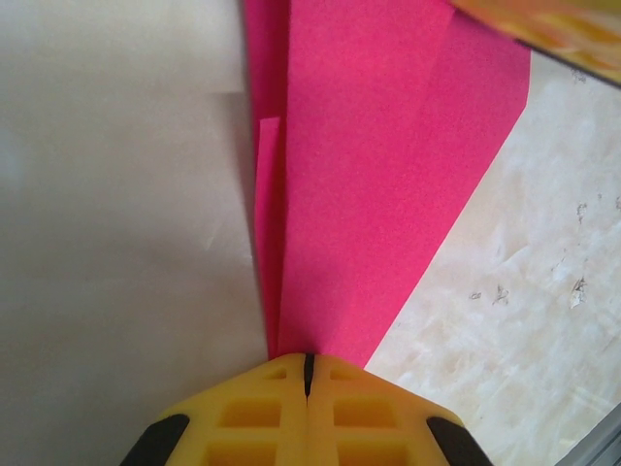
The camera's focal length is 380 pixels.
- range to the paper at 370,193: 3.5 in
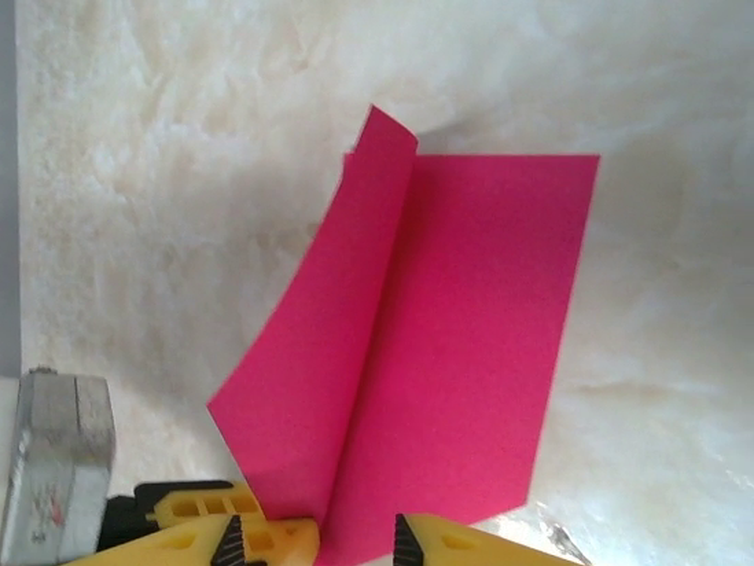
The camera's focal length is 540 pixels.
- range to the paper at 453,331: 6.9 in
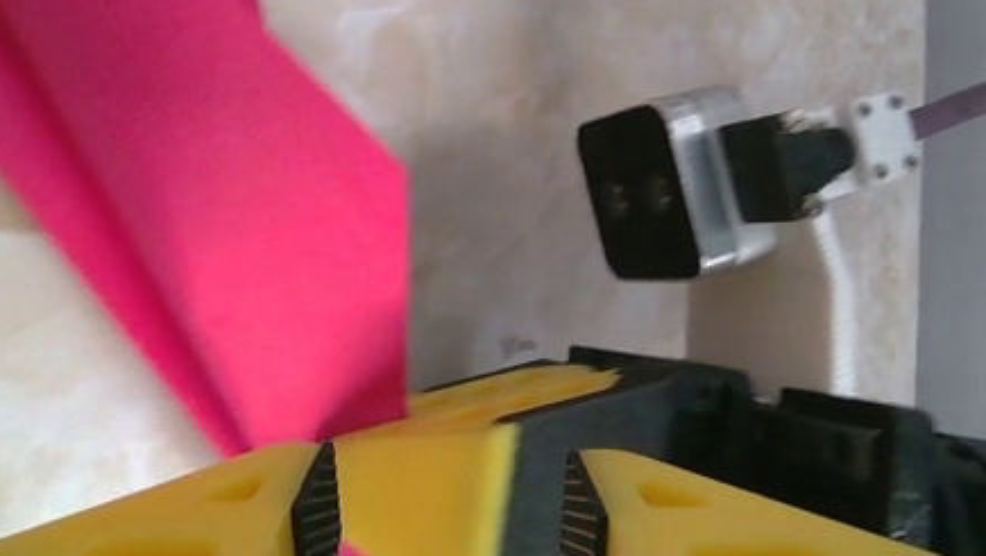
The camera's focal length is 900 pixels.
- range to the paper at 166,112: 6.0 in
